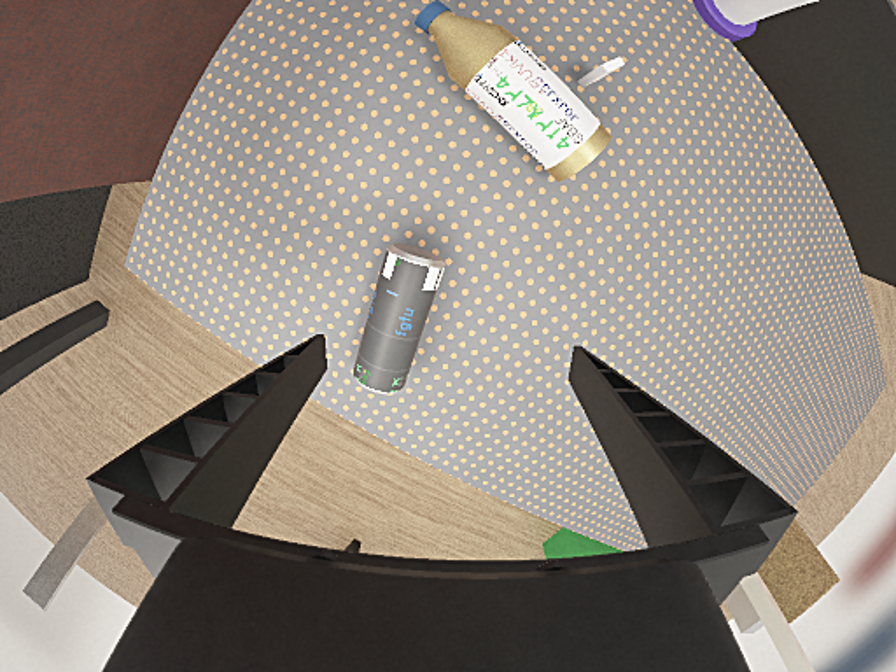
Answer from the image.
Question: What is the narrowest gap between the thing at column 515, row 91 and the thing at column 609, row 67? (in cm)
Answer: About 2.8 centimetres.

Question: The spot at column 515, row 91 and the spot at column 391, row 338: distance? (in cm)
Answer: About 22.7 centimetres.

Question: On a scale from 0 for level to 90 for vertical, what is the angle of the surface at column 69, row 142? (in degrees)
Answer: About 90 deg.

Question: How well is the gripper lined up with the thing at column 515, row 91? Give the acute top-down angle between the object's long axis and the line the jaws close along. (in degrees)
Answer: About 41 deg.

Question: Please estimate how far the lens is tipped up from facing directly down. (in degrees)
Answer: About 22 deg.

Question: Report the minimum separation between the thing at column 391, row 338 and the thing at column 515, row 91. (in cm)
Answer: About 12.0 centimetres.

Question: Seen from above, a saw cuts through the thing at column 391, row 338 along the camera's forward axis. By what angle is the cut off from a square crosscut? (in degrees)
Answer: About 71 deg.

